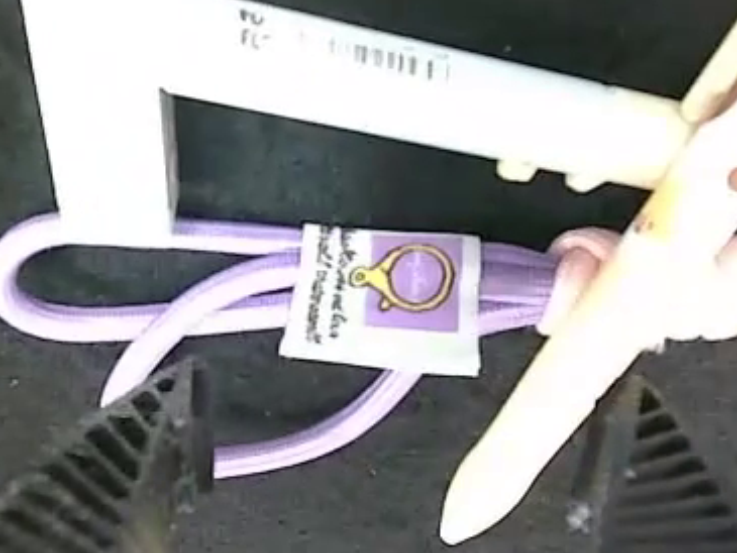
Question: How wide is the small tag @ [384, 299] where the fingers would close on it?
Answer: 1.2 in wide.

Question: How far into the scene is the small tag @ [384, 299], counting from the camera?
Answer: About 5.8 in.

